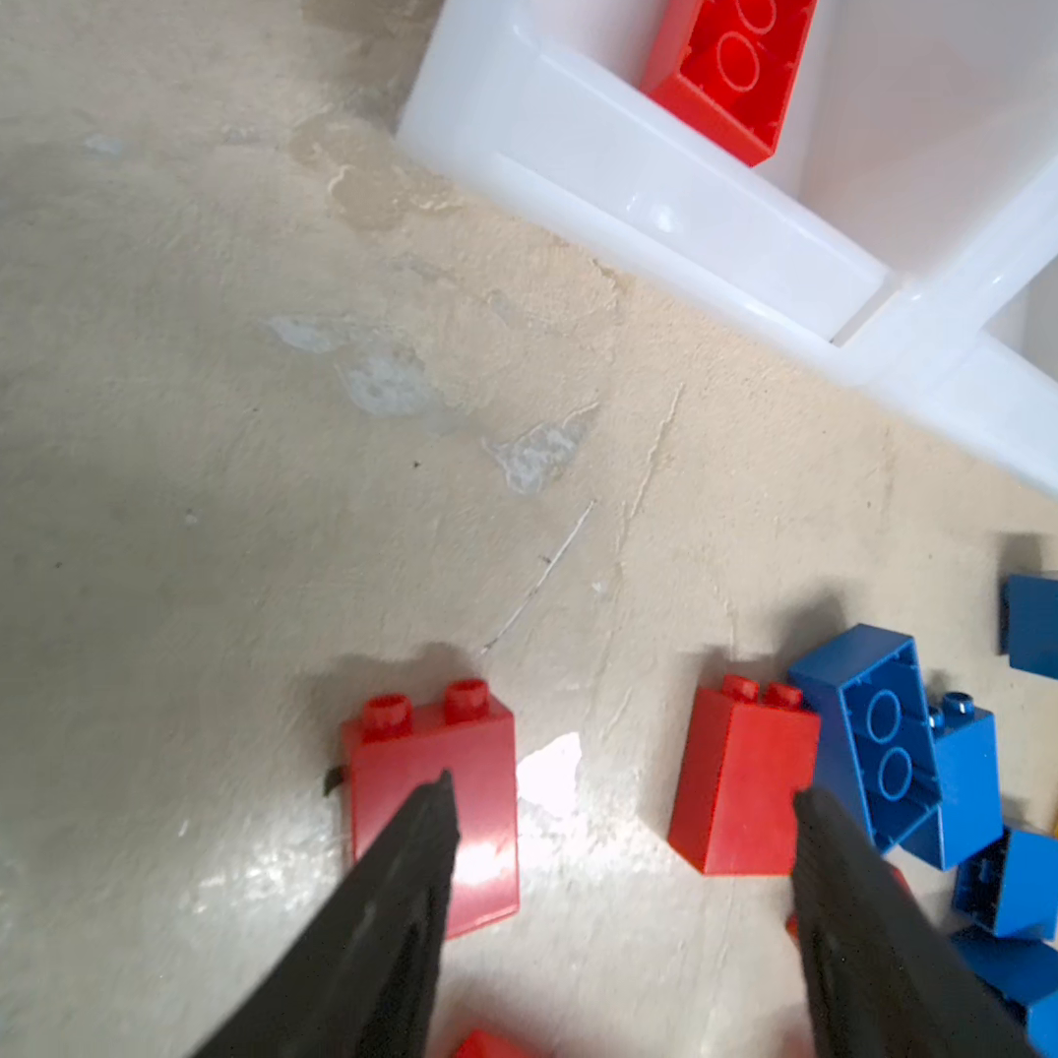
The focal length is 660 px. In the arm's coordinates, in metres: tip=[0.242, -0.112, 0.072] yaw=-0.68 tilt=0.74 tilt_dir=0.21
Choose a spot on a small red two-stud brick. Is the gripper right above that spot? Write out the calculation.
Small red two-stud brick: pixel (421, 736)
Going straight down, the gripper lands at: (502, 734)
Offset right in the image ~ -0.016 m
Offset up in the image ~ 0.002 m
Image right, in the arm's axes = (cos(yaw), sin(yaw)) = (cos(-0.68), sin(-0.68)) = (0.778, -0.629)
Image up, in the arm's axes = (-sin(yaw), cos(yaw)) = (0.629, 0.778)
Move = offset right * image right + offset up * image up = -0.016 * (0.778, -0.629) + 0.002 * (0.629, 0.778) = (-0.011, 0.012) m
Target = tip + move = (0.242, -0.112) + (-0.011, 0.012) = (0.231, -0.100) m
Distance to move = sqrt((-0.011)**2 + 0.012**2) = 0.016 m
Lined up (within 0.02 m)? 0.016 < 0.02, so yes
